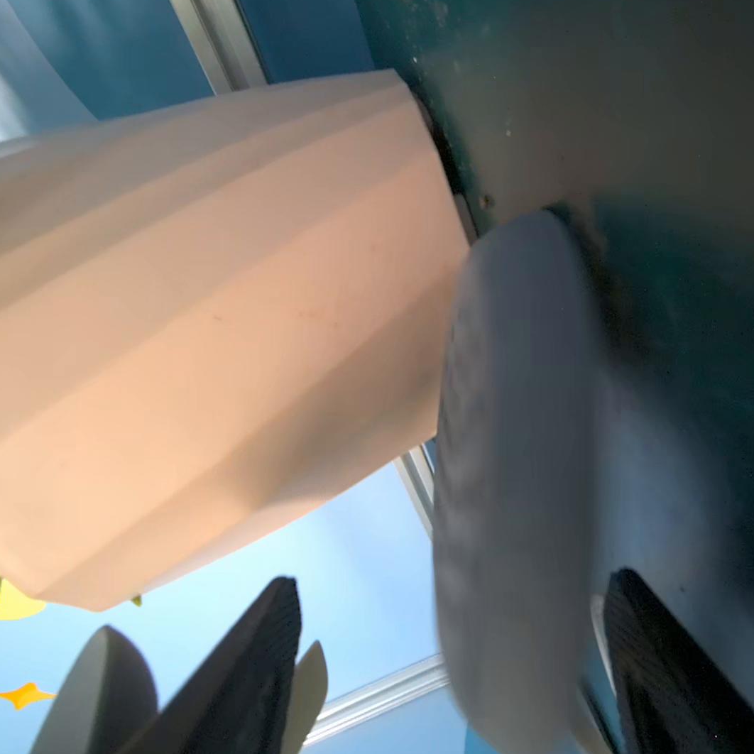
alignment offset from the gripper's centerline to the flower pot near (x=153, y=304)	left by 9.3 cm / up by 3.0 cm
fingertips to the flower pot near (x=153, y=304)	12.1 cm
